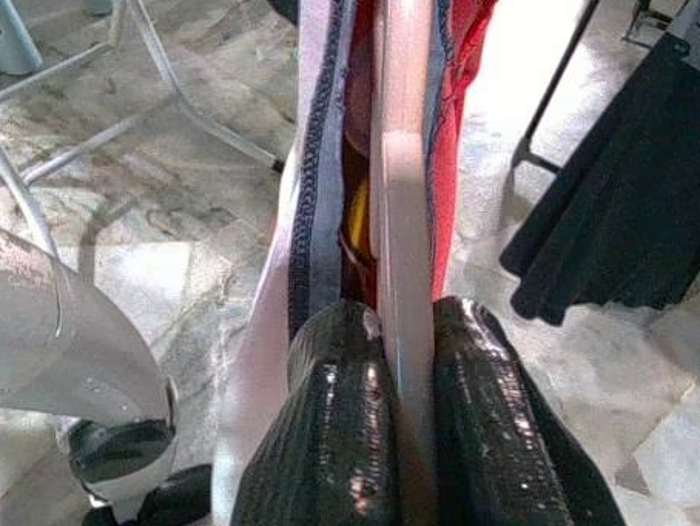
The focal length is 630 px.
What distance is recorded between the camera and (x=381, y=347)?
7.8cm

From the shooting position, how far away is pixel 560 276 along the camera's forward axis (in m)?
0.78

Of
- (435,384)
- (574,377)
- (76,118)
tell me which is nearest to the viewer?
(435,384)

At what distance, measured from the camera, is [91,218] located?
3.611ft

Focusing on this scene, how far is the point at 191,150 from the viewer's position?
1.22 m

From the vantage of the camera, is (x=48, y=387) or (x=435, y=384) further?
(x=48, y=387)

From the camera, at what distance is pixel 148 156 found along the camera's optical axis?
3.964ft

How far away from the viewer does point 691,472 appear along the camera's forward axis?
34.46 inches

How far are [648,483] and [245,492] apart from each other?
950 millimetres

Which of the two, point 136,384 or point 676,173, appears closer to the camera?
point 136,384

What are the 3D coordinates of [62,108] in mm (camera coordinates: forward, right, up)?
(1285, -585, 313)

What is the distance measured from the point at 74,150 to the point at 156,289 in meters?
0.36

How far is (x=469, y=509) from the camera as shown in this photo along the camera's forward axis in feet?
0.19

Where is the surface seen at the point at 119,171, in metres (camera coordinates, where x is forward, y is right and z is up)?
(1.177, -0.430, 0.169)

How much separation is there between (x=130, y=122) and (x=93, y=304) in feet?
3.03

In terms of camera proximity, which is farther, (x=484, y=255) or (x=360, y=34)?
(x=484, y=255)

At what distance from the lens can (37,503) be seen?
0.79 m

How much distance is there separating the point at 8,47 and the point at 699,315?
145.0 cm

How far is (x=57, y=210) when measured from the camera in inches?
43.58

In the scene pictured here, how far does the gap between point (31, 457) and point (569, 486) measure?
3.019 feet

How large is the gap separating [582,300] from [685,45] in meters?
0.37

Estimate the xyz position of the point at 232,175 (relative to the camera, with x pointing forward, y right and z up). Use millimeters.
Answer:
(1186, -221, 164)

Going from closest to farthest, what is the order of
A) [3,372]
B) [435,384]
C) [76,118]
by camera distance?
[435,384], [3,372], [76,118]
